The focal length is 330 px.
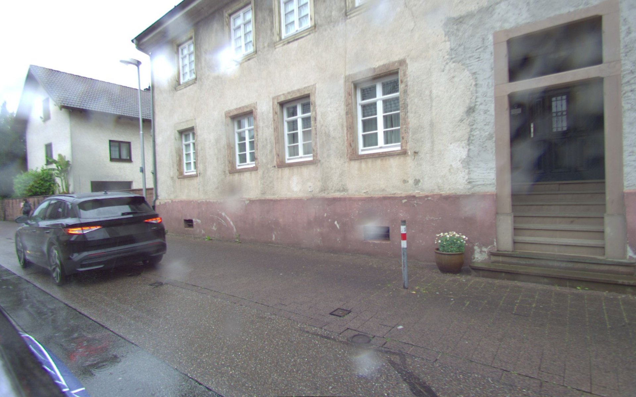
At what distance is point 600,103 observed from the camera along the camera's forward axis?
576cm

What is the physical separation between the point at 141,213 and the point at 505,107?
244 inches

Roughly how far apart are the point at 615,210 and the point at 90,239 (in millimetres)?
7543

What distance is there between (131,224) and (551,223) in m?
6.89

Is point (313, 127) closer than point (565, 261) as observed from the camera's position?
No

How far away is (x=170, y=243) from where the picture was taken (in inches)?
241

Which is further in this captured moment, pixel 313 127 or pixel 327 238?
pixel 313 127

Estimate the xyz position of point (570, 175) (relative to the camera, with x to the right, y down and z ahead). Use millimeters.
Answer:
(4743, -401, 6087)

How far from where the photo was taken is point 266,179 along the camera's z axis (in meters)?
8.44

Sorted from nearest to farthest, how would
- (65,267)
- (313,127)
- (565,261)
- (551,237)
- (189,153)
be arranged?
(565,261), (551,237), (65,267), (313,127), (189,153)

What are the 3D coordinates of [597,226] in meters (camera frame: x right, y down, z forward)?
(4.13, 0.42, 4.80)

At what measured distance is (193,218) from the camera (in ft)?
34.7

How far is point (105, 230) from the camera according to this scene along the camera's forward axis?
17.5 feet

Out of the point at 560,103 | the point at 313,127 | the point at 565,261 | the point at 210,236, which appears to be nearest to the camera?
the point at 565,261

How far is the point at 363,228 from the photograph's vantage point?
6.64 metres

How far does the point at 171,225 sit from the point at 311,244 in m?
3.00

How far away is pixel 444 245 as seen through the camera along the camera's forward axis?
5.27 m

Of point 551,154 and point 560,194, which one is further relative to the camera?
point 551,154

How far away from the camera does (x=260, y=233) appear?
8.60 meters

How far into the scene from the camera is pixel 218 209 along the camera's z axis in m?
9.73

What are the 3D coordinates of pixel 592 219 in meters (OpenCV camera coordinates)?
(4.28, 0.32, 5.06)

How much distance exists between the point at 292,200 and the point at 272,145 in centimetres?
150

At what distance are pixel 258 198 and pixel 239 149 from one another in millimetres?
1850
